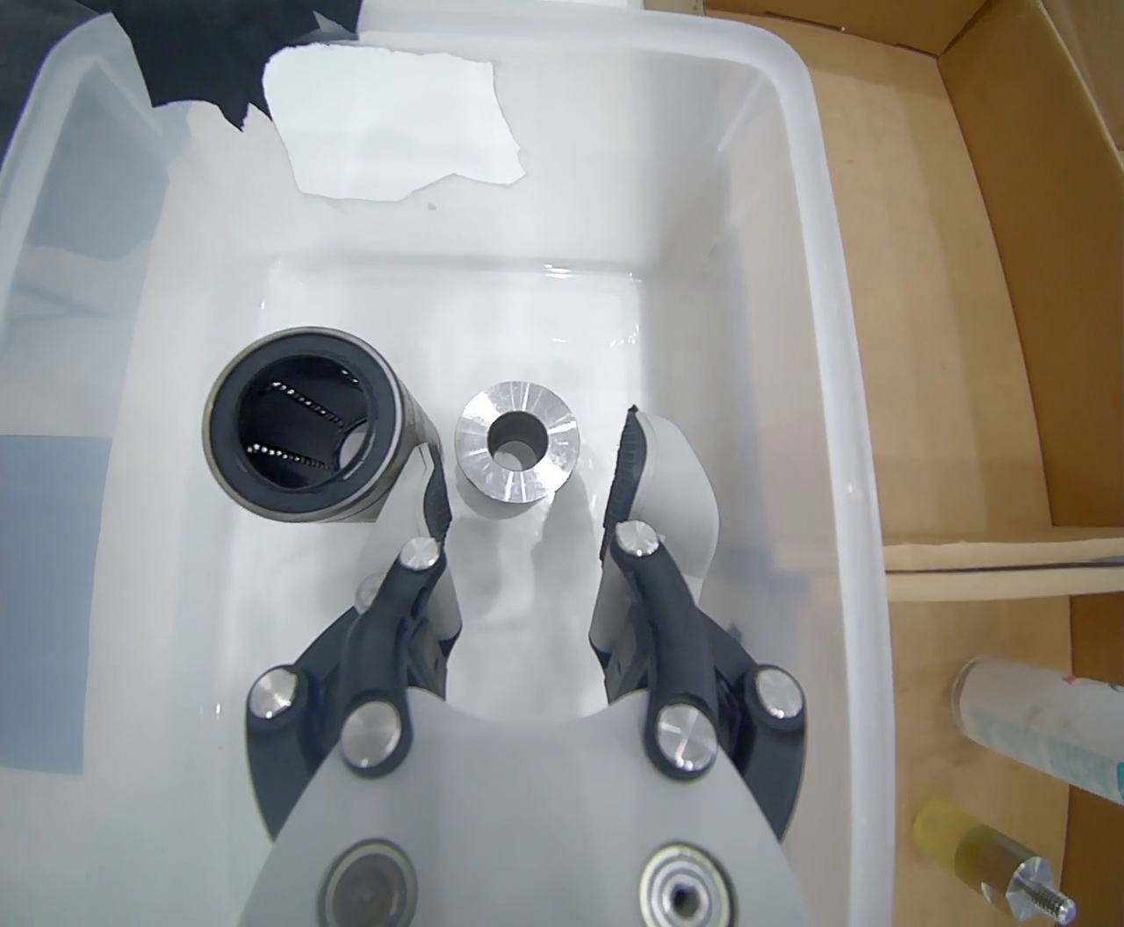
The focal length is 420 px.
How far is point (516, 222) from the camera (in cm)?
16.7
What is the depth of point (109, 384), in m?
0.144
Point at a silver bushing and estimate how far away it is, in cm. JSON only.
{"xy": [517, 452], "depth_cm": 14.1}
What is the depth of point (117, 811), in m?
0.143
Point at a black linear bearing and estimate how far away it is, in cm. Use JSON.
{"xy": [303, 422], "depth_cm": 13.5}
